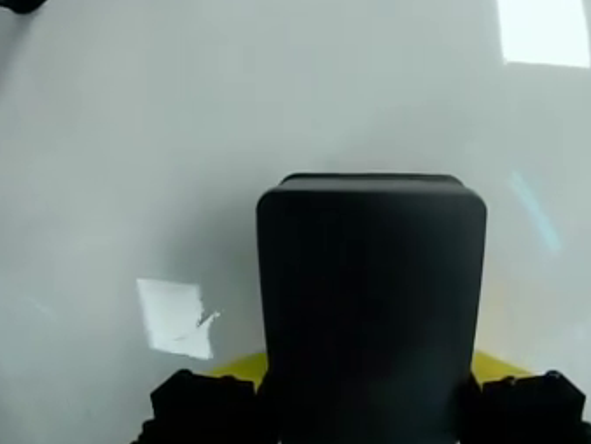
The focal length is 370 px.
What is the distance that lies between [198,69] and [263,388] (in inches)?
3.80

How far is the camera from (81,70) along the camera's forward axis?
125 mm

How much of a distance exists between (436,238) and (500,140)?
0.126 ft

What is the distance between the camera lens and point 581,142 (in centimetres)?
8.1

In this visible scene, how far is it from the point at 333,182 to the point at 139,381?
13.4 cm

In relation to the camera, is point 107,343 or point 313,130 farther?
point 107,343

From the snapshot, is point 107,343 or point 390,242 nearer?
point 390,242

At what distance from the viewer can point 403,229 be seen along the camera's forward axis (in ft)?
0.26

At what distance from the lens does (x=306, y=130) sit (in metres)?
0.10

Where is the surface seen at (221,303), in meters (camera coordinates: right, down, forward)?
(-0.026, 0.028, 0.124)

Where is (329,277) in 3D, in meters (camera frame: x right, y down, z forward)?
(0.008, 0.012, 0.083)

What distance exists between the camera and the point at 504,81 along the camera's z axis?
0.09m

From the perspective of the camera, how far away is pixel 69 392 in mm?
174

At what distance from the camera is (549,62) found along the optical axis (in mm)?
79

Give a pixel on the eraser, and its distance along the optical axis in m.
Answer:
[373,341], 0.083 m

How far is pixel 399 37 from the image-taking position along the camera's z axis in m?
0.09

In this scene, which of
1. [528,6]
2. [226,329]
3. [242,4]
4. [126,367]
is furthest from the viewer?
[126,367]
